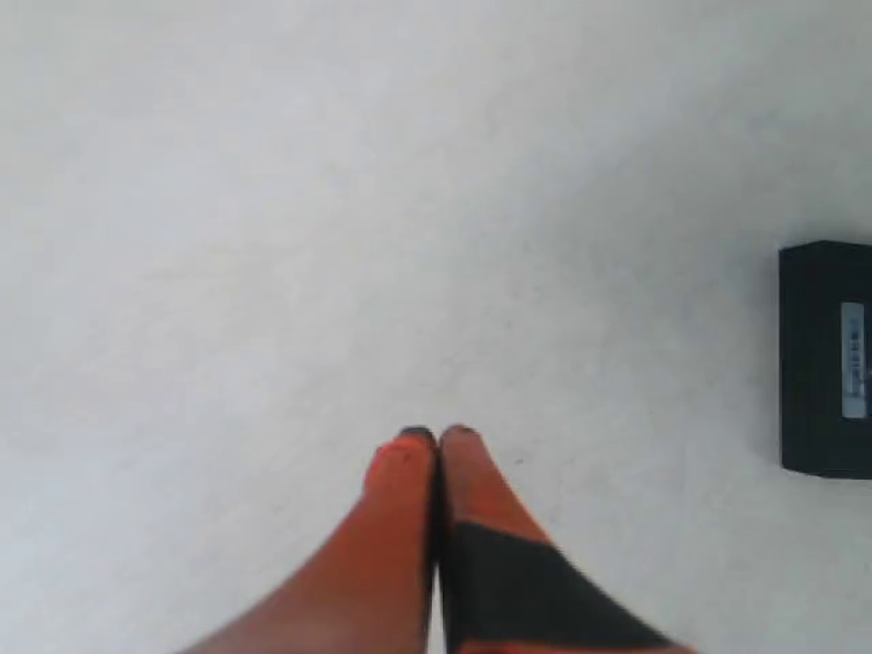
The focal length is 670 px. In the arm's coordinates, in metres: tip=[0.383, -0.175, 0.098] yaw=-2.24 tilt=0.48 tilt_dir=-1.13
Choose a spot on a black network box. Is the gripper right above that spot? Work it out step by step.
Black network box: pixel (824, 275)
Spot straight below the gripper: (364, 411)
Error right in the picture: about 0.162 m
Error up in the picture: about 0.048 m
Picture right, in the arm's axes = (cos(yaw), sin(yaw)) = (cos(-2.24), sin(-2.24)) = (-0.620, -0.784)
Picture up, in the arm's axes = (-sin(yaw), cos(yaw)) = (0.784, -0.620)
Move = error right * picture right + error up * picture up = 0.162 * (-0.620, -0.784) + 0.048 * (0.784, -0.620) = (-0.063, -0.157) m
New position = tip + move = (0.383, -0.175) + (-0.063, -0.157) = (0.320, -0.332) m
Distance to move = sqrt((-0.063)^2 + (-0.157)^2) = 0.169 m
Lined up (within 0.02 m)? 0.169 >= 0.02, so no
